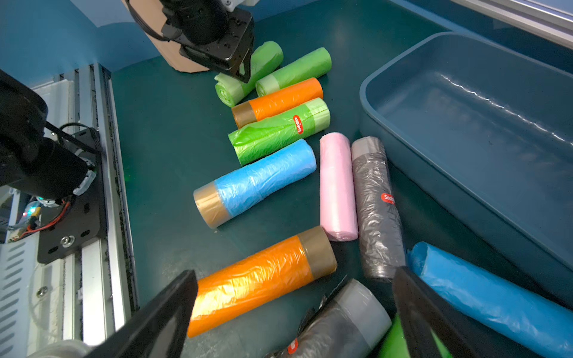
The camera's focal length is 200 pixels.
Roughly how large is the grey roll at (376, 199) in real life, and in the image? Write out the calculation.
Actual size: about 15.8 cm
Endpoints: (369, 136), (385, 280)
Size in pixels = sqrt((385 - 369)^2 + (280 - 136)^2) = 145 px
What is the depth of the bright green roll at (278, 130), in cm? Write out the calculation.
Actual size: about 14.6 cm
Endpoints: (235, 149), (328, 110)
Size in pixels = sqrt((328 - 235)^2 + (149 - 110)^2) = 101 px
Depth = focal length * actual size / size in pixels = 200 * 14.6 / 101 = 28.9 cm
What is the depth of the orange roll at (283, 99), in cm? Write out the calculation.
Actual size: about 14.9 cm
Endpoints: (234, 118), (321, 86)
Size in pixels = sqrt((321 - 234)^2 + (118 - 86)^2) = 93 px
Depth = focal length * actual size / size in pixels = 200 * 14.9 / 93 = 32.0 cm
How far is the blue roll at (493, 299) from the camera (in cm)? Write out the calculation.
Actual size: about 4.2 cm
Endpoints: (482, 323), (504, 279)
Size in pixels = sqrt((504 - 482)^2 + (323 - 279)^2) = 49 px
Depth = focal length * actual size / size in pixels = 200 * 4.2 / 49 = 17.1 cm
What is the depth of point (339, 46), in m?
0.463
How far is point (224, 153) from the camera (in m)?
0.323
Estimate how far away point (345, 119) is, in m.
0.346
